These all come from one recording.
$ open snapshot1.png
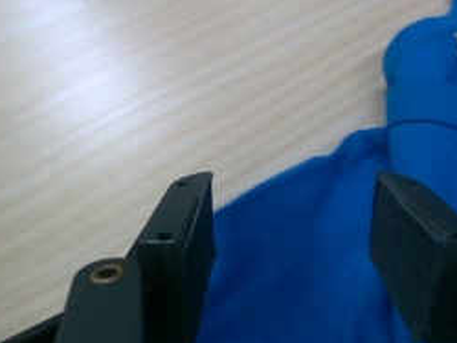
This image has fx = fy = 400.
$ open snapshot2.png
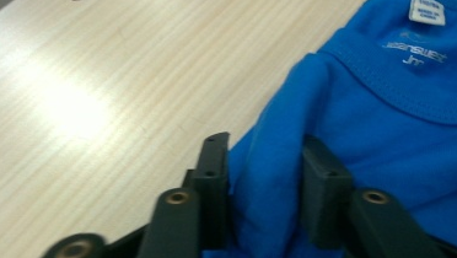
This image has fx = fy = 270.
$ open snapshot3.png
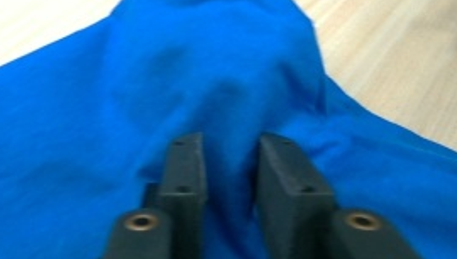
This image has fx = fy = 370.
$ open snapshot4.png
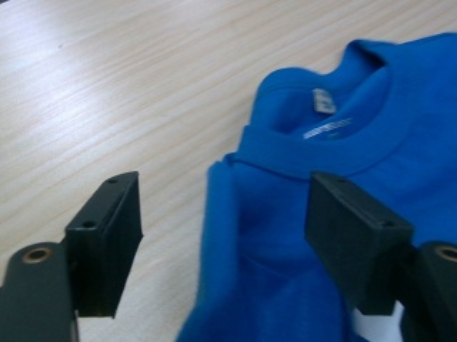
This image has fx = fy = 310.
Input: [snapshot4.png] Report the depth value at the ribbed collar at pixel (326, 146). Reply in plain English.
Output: Roughly 143 mm from the viewpoint.
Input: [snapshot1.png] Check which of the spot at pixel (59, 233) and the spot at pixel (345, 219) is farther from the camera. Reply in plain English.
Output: The spot at pixel (59, 233), by depth.
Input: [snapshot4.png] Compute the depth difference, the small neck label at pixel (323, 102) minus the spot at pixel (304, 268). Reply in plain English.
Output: Close to 64 mm.
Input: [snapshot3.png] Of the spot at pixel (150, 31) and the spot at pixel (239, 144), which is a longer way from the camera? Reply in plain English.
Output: The more distant is the spot at pixel (150, 31).
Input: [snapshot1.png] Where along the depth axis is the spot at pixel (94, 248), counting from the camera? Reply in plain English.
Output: Depth: 160 mm.
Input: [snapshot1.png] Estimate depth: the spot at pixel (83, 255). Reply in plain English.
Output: Looks like 159 mm.
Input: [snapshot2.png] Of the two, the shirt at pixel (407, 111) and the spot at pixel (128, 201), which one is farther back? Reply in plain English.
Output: The spot at pixel (128, 201) sits farther back.
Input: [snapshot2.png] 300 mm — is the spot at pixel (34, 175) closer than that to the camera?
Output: yes
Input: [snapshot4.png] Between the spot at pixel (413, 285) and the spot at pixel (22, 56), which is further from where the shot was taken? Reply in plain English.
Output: Farther: the spot at pixel (22, 56)
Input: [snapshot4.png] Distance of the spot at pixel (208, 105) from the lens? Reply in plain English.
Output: Roughly 181 mm.
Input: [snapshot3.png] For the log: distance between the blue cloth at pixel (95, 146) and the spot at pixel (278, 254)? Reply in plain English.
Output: Estimated: 66 mm.
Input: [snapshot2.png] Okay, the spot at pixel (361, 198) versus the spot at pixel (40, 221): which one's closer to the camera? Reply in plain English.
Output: the spot at pixel (361, 198)
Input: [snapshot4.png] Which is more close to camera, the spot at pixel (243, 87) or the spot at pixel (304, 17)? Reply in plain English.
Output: The closer one is the spot at pixel (243, 87).
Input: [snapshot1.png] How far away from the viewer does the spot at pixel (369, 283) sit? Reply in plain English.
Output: Roughly 129 mm from the viewpoint.
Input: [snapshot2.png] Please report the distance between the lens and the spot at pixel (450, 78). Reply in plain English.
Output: It's roughly 107 mm from the lens.
